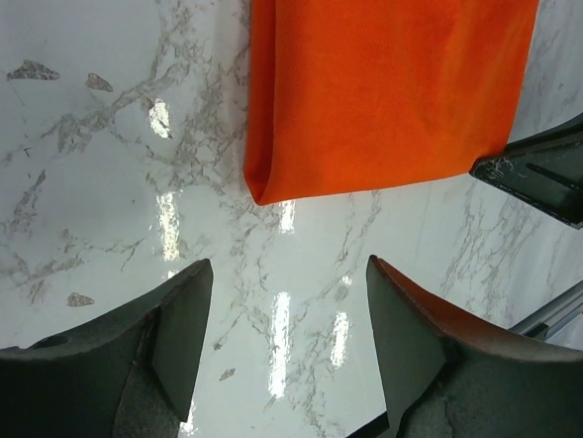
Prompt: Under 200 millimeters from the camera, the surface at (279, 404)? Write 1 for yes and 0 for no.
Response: 0

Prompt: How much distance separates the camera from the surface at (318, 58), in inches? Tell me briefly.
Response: The estimated depth of the surface at (318, 58) from the camera is 6.5 inches.

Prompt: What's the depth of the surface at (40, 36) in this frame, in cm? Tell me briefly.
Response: The estimated depth of the surface at (40, 36) from the camera is 12.7 centimeters.

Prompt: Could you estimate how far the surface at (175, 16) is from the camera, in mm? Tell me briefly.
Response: The surface at (175, 16) lies at roughly 148 millimeters from the camera.

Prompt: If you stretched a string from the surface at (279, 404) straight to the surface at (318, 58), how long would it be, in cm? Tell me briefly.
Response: distance from the surface at (279, 404) to the surface at (318, 58) is roughly 23.1 centimeters

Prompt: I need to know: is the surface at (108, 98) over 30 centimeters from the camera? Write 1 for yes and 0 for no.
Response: 0

